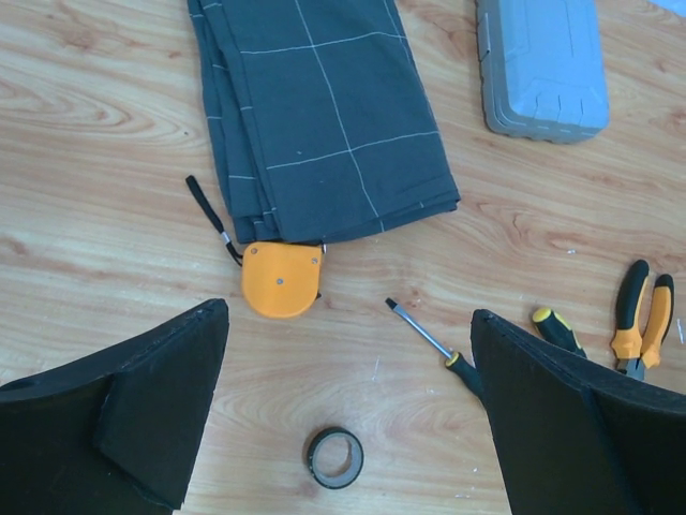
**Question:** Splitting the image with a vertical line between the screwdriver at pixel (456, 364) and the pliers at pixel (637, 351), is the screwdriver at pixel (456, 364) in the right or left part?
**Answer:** Left

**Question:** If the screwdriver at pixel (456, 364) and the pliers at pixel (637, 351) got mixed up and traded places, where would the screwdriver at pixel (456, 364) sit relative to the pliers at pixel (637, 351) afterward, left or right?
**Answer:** Right

